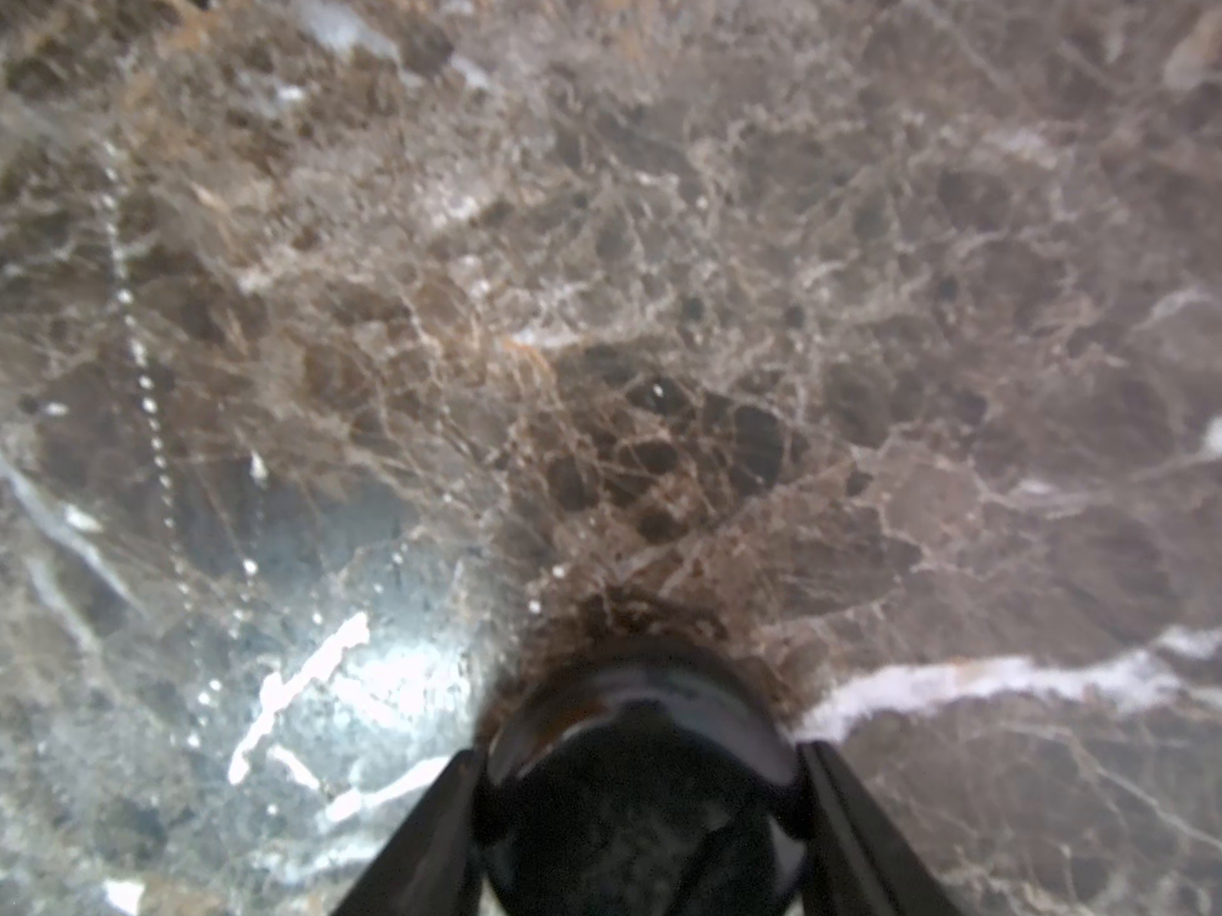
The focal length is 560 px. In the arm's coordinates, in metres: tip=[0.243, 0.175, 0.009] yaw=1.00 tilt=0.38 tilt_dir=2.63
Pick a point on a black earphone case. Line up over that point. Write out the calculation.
Black earphone case: at (641, 789)
Going straight down, the gripper lands at: (637, 780)
Offset right in the picture ≈ 0.001 m
Offset up in the picture ≈ 0.008 m
Picture right, in the arm's axes = (cos(yaw), sin(yaw)) = (cos(1.00), sin(1.00)) = (0.540, 0.841)
Picture up, in the arm's axes = (-sin(yaw), cos(yaw)) = (-0.841, 0.540)
Move = offset right * picture right + offset up * picture up = 0.001 * (0.540, 0.841) + 0.008 * (-0.841, 0.540) = (-0.006, 0.005) m
New position = tip + move = (0.243, 0.175) + (-0.006, 0.005) = (0.237, 0.180) m
Distance to move = sqrt((-0.006)^2 + 0.005^2) = 0.008 m
Lined up before moving (within 0.02 m)? 0.008 < 0.02, so yes
